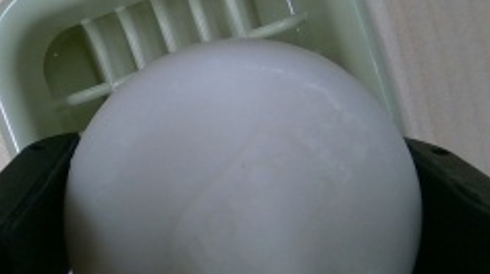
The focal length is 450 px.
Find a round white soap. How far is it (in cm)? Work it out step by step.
Pixel: (243, 196)
Edges: (67, 208), (418, 208)
Size in the image = 418 − 67 = 351 px
Real size ≈ 5.9 cm
Distance = focal length × real size / size in the image = 450 × 5.9 / 351 = 7.6 cm
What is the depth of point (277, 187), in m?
0.069
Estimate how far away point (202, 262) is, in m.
0.071
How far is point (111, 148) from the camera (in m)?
0.074
